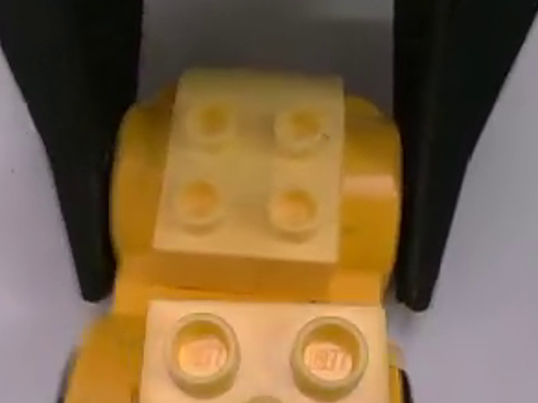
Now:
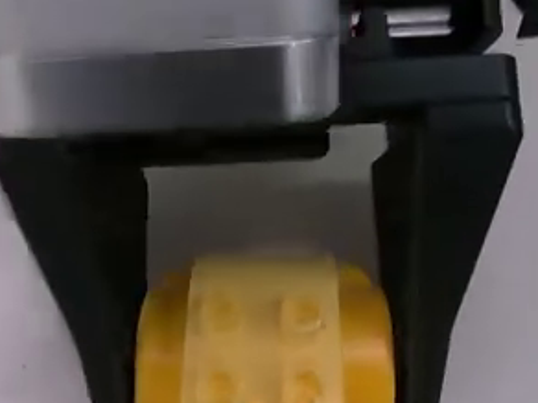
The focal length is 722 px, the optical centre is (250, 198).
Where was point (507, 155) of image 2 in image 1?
out of view
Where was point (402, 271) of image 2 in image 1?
[420, 96]
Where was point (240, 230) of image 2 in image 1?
[246, 66]
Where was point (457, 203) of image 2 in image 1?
[490, 12]
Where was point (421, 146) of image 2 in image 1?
out of view
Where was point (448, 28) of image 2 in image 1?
out of view
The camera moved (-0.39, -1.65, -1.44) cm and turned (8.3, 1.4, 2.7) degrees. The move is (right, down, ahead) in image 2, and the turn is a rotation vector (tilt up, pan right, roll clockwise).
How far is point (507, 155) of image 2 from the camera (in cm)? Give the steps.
In image 1: out of view, so can't triangulate
Depth ~ 13.7 cm
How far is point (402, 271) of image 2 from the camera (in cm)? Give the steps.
In image 1: (420, 96)
Lens distortion: small
Corrected for the turn = (420, 96) rotated by (-8.3, -1.4, -2.7) degrees = (397, 194)
Parallax in y = 194 - 271 = -77 px
Pixels from centre = 194 - 198 = -4 px
Depth = (focal length * move down - pixels from centre * move ahead) / parallax = (722 * (-1.65) - (-4) * (-1.44)) / (-77) = (-1191.3 - 5.76) / (-77) = -1197.06 / (-77) = 15.5 cm
